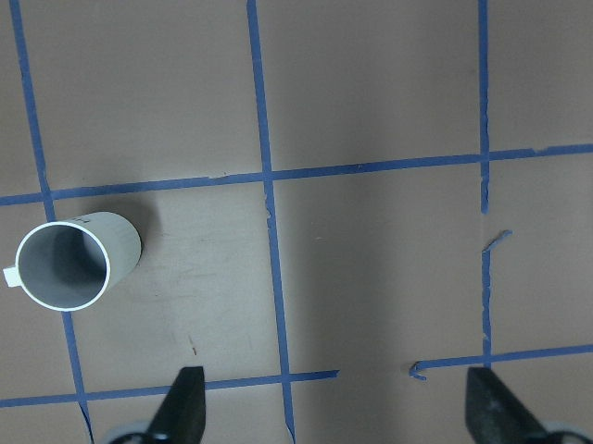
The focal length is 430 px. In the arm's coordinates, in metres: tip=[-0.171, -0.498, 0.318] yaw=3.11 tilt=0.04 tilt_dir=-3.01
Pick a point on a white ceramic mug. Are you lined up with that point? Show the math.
White ceramic mug: at (70, 259)
Where the gripper would land: (301, 244)
Offset right in the image ≈ -0.246 m
Offset up in the image ≈ -0.006 m
Image right, in the arm's axes = (cos(yaw), sin(yaw)) = (cos(3.11), sin(3.11)) = (-1.000, 0.032)
Image up, in the arm's axes = (-sin(yaw), cos(yaw)) = (-0.032, -1.000)
Move = offset right × image right + offset up × image up = -0.246 × (-1.000, 0.032) + (-0.006) × (-0.032, -1.000) = (0.246, -0.002) m
New position = tip + move = (-0.171, -0.498) + (0.246, -0.002) = (0.075, -0.500) m
Length of the move = √(0.246² + (-0.002)²) = 0.246 m
Lined up (within 0.02 m)? 0.246 ≥ 0.02, so no
